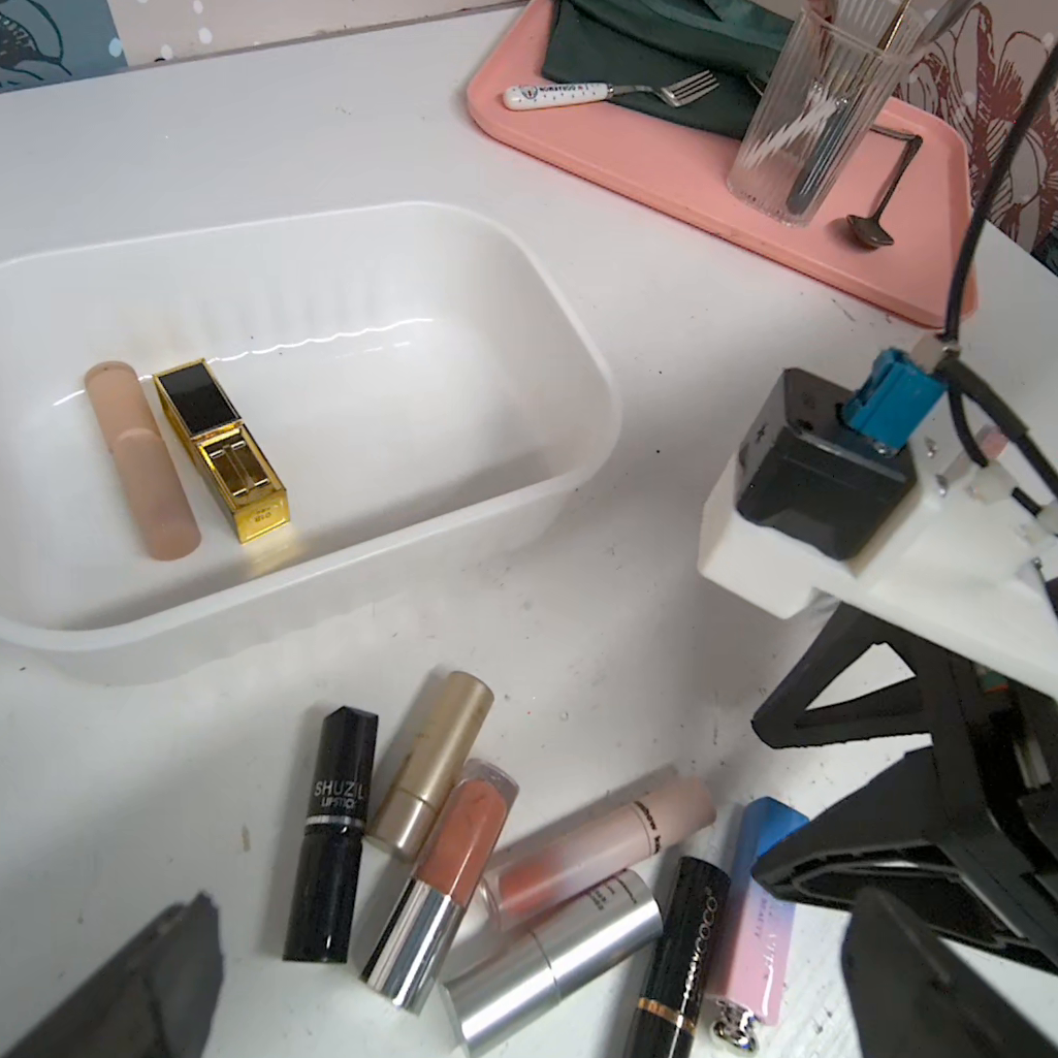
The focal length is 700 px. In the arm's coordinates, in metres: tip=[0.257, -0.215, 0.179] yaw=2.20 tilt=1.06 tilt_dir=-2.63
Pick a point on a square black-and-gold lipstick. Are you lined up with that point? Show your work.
Square black-and-gold lipstick: at (219, 443)
Where the gripper would land if lowered vertically: (431, 983)
Error right in the image ~ -0.103 m
Error up in the image ~ 0.178 m
Image right, in the arm's axes = (cos(yaw), sin(yaw)) = (cos(2.20), sin(2.20)) = (-0.589, 0.808)
Image up, in the arm's axes = (-sin(yaw), cos(yaw)) = (-0.808, -0.589)
Move = error right * image right + error up * image up = -0.103 * (-0.589, 0.808) + 0.178 * (-0.808, -0.589) = (-0.083, -0.188) m
Target = tip + move = (0.257, -0.215) + (-0.083, -0.188) = (0.174, -0.403) m
Length of the move = sqrt((-0.083)**2 + (-0.188)**2) = 0.206 m
Lined up (within 0.02 m)? 0.206 >= 0.02, so no
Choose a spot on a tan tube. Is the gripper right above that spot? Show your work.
Tan tube: at (150, 482)
Where the gripper would land if lowered vertically: (431, 983)
Error right in the image ~ -0.127 m
Error up in the image ~ 0.159 m
Image right, in the arm's axes = (cos(yaw), sin(yaw)) = (cos(2.20), sin(2.20)) = (-0.589, 0.808)
Image up, in the arm's axes = (-sin(yaw), cos(yaw)) = (-0.808, -0.589)
Move = error right * image right + error up * image up = -0.127 * (-0.589, 0.808) + 0.159 * (-0.808, -0.589) = (-0.054, -0.196) m
Target = tip + move = (0.257, -0.215) + (-0.054, -0.196) = (0.203, -0.411) m
Length of the move = sqrt((-0.054)**2 + (-0.196)**2) = 0.203 m
Lined up (within 0.02 m)? 0.203 >= 0.02, so no
